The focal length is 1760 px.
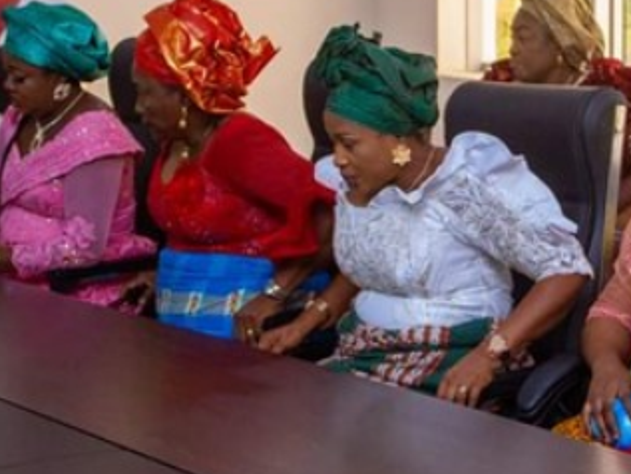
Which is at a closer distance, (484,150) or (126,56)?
(484,150)

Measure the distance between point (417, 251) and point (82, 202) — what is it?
1034 millimetres

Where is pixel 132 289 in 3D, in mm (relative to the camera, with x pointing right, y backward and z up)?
(-418, -4086, -120)

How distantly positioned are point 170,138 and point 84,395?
131 cm

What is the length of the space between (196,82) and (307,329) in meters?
0.59

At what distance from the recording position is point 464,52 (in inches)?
327

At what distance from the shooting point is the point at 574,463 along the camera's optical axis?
86.9 inches

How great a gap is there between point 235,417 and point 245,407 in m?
0.06

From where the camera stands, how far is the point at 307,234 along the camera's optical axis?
3.74 metres

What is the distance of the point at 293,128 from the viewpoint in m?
8.44

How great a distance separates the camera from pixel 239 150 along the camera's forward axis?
3.78m

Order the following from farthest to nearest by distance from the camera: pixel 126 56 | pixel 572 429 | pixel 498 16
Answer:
1. pixel 498 16
2. pixel 126 56
3. pixel 572 429

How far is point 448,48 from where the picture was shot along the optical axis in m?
8.21

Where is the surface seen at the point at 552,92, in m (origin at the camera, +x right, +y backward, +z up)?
(0.48, -3.53, 0.29)

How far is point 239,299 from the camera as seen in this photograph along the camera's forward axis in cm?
382

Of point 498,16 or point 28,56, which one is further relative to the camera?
point 498,16

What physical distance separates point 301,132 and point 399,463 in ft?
20.7

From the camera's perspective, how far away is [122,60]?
4912 millimetres

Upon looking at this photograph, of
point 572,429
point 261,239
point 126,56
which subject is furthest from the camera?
point 126,56

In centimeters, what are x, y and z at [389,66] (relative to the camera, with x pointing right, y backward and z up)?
(14, -324, 31)

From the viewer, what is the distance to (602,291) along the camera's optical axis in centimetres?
330

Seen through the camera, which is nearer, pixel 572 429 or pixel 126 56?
pixel 572 429

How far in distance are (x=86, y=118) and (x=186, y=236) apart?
412 mm
